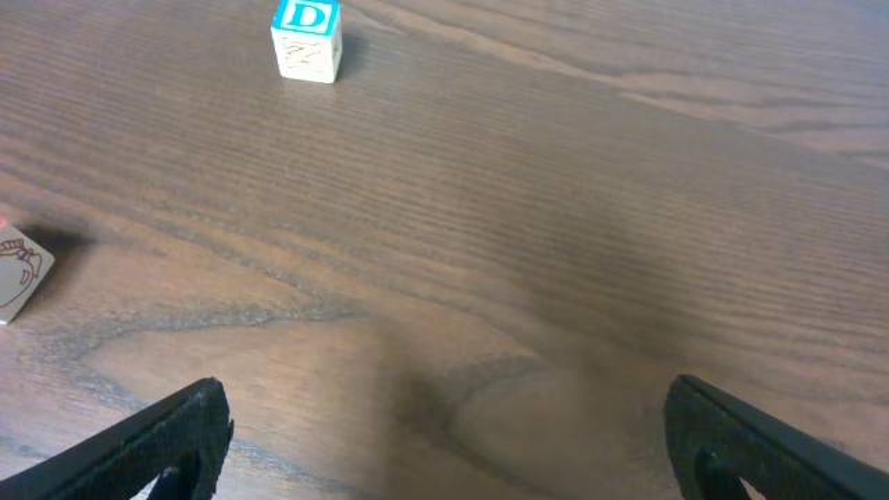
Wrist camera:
- right shift needed to reach the block near <307, 25>?
(A) Yes
(B) No
- B
- For the block near <307, 25>, give the up-or-down offset from the gripper's boresight in the wrist image.
(A) down by 79 millimetres
(B) up by 79 millimetres
- B
